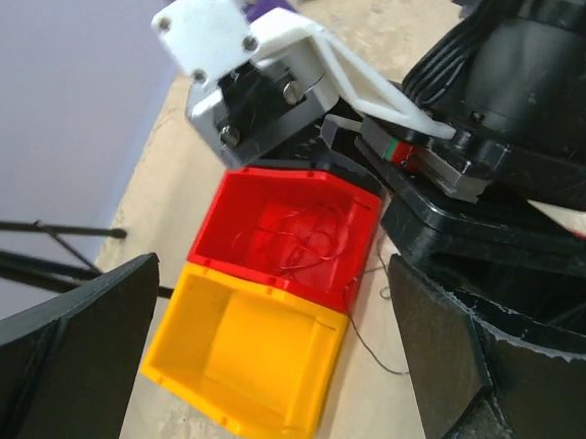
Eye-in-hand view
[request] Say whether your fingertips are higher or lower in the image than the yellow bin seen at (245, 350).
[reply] The fingertips are higher in the image.
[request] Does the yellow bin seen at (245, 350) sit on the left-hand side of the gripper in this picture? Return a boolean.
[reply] true
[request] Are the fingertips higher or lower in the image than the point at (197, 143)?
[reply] The fingertips are lower in the image.
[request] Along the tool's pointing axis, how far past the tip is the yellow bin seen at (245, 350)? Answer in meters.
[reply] 0.086m along the approach axis.
